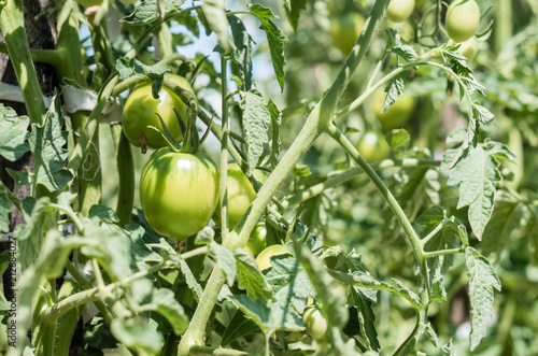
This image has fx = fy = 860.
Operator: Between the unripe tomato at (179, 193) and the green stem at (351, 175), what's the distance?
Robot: Approximately 18.4 cm.
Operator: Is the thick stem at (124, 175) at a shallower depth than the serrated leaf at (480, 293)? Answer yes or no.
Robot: No
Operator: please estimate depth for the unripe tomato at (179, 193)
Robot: It's roughly 61.4 cm from the lens.
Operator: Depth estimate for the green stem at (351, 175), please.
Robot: Looks like 73.8 cm.
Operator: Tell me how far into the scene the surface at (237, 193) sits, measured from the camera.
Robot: 65.5 cm or so.
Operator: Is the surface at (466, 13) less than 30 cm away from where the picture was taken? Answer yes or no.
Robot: No
